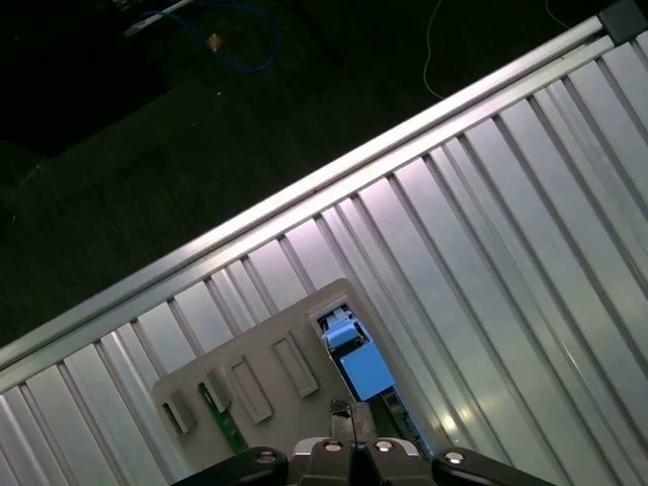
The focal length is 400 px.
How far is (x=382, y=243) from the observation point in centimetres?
38.2

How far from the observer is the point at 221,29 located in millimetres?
1237

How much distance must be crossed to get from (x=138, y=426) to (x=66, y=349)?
99 millimetres

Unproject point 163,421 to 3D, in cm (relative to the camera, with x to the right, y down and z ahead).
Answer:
(-13.9, 15.0, 34.2)

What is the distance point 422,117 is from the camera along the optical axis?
0.385 m

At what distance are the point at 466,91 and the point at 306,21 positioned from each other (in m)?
0.937

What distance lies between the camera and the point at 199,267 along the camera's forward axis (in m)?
0.378

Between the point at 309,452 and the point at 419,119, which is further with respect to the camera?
the point at 419,119

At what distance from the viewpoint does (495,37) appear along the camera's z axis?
123.1cm

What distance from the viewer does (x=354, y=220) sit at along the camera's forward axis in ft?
1.252

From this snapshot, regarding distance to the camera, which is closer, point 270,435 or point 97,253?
point 270,435

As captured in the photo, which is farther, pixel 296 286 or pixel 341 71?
pixel 341 71

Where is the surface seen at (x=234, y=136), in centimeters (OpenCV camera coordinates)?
(-27.4, -34.0, 121.7)

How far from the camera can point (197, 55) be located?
1.233 meters

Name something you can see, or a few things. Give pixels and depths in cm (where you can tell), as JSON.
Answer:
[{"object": "blue cable", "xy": [275, 41]}, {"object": "dark floor", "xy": [152, 152], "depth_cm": 121.4}]

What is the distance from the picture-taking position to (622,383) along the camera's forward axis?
37.3 cm

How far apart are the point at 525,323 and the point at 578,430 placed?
11.1 cm

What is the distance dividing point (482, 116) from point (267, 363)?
12.23 inches
